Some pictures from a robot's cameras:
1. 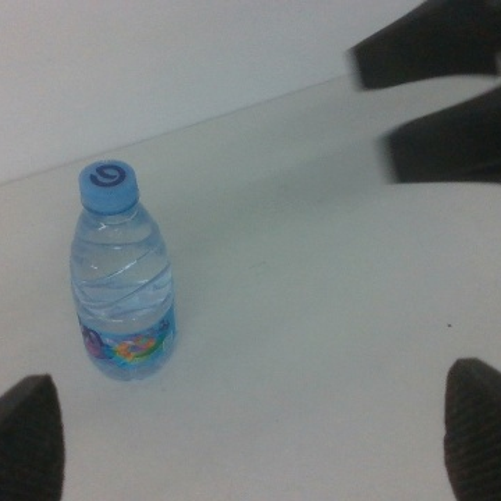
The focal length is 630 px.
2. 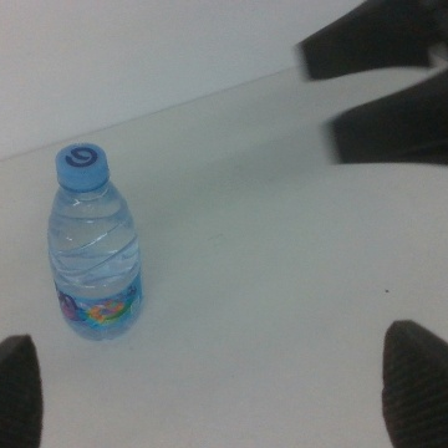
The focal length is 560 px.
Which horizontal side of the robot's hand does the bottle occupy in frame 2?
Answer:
left
